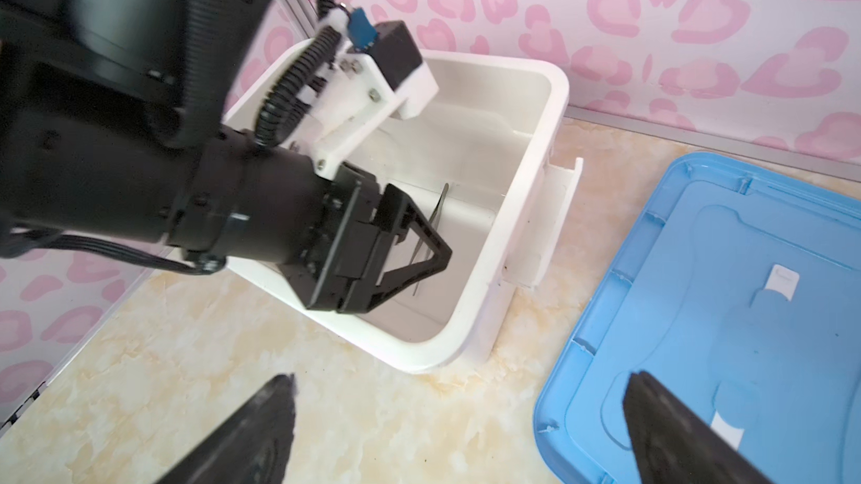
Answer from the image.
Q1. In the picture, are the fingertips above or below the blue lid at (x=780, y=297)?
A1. Below.

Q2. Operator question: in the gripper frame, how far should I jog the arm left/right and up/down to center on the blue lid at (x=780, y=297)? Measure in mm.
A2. Right 280mm; down 123mm.

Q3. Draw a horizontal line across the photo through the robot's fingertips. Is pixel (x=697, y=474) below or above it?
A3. Below.

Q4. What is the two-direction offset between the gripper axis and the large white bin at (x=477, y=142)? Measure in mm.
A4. Right 25mm; down 39mm.

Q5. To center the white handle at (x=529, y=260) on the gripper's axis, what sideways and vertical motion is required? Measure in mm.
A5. Right 47mm; down 49mm.

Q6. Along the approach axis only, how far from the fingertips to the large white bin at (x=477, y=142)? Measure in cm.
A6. 30.4cm.

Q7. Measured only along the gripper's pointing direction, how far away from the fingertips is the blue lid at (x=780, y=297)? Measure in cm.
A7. 16.8cm.

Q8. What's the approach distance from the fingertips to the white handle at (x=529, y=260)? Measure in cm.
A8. 11.9cm.

